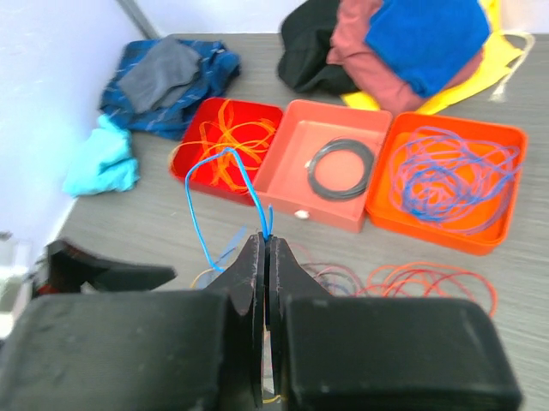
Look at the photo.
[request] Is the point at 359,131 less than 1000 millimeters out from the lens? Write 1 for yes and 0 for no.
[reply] 1
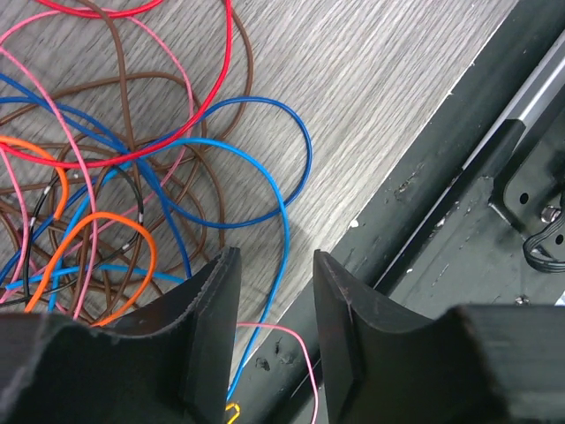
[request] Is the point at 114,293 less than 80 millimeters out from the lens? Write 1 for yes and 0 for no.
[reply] 0
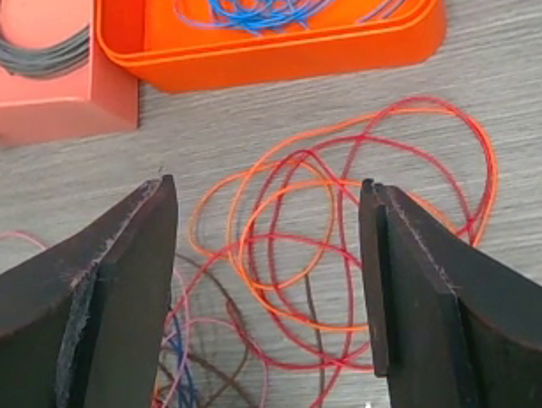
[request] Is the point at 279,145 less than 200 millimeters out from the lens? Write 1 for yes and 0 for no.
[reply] 0
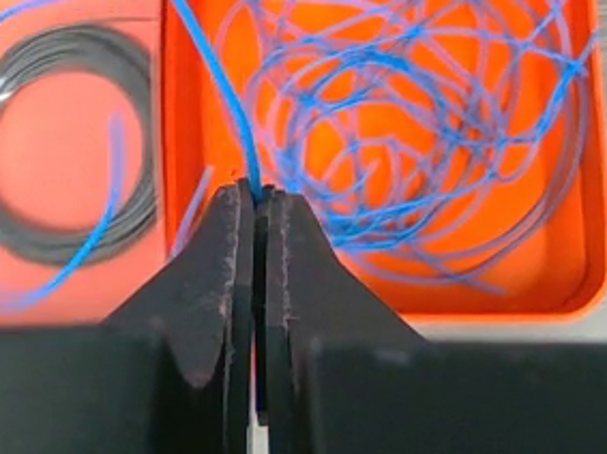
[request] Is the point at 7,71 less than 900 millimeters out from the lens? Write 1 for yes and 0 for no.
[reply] 1
